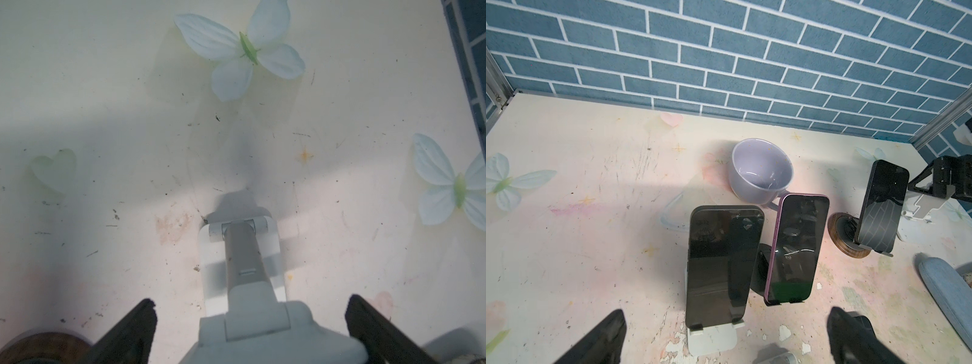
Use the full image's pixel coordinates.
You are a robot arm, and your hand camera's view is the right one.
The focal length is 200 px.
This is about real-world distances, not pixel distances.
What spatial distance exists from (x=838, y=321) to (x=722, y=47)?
1.654ft

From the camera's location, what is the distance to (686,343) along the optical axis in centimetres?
25.4

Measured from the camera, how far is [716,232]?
0.616 ft

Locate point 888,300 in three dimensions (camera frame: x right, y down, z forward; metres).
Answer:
(0.287, 0.200, 0.359)

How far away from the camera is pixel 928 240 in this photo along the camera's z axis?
47.3 centimetres

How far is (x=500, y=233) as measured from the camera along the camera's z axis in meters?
0.28

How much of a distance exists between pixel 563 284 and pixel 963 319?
2.100ft

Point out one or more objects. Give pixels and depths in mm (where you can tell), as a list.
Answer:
- black phone (722, 268): 203 mm
- purple-edged phone (797, 249): 268 mm
- dark stand (759, 270)

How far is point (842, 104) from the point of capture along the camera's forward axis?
2.008 feet

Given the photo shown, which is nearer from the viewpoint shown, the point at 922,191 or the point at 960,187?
the point at 960,187

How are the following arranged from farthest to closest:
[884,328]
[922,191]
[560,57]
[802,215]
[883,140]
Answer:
[883,140]
[560,57]
[922,191]
[884,328]
[802,215]

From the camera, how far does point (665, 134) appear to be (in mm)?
470

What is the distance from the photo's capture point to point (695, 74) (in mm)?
498

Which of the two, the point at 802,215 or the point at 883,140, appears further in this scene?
the point at 883,140

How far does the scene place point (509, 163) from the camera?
0.34 m

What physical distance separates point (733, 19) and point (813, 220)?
39.7cm

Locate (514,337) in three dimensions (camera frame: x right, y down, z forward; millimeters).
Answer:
(-253, 169, 219)

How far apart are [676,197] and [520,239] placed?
229 millimetres
